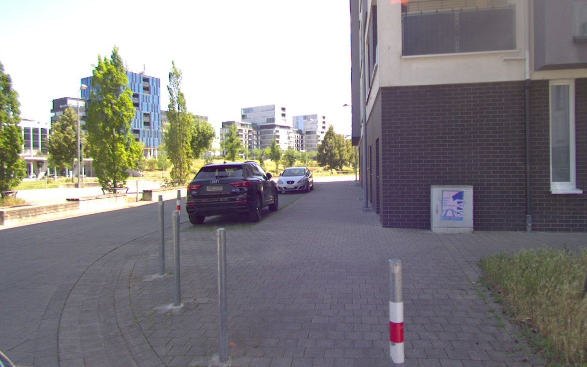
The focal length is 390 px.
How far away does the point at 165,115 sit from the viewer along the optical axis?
2566cm

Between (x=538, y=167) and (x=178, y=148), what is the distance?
22.1 m

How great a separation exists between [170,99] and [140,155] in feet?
24.1

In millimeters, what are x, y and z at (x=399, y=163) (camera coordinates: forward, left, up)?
(8336, -2291, 417)

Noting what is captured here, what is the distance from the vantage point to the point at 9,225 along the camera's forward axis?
448 inches

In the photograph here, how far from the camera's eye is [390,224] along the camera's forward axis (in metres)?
8.37

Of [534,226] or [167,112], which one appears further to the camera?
[167,112]

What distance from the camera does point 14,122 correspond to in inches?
735

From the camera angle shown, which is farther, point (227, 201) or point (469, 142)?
point (227, 201)

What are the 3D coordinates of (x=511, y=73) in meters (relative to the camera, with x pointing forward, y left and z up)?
(7.70, -4.42, 2.18)

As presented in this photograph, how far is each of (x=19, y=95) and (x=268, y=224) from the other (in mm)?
16649

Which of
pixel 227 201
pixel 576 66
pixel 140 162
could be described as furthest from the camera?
pixel 140 162

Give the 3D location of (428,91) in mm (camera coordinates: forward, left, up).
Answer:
(8131, -2854, 1906)

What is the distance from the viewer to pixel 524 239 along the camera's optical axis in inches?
275

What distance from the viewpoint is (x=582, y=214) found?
7.57 meters

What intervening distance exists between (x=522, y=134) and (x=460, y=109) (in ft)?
4.27

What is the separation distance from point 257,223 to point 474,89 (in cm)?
589

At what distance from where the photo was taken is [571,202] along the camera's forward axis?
25.1ft

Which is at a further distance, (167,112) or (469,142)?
(167,112)

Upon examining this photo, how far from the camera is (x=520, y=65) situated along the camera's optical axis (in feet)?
25.2

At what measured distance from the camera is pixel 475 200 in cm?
767

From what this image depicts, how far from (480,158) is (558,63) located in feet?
7.28

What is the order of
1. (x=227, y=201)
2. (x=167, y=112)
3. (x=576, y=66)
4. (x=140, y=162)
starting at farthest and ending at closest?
(x=167, y=112), (x=140, y=162), (x=227, y=201), (x=576, y=66)
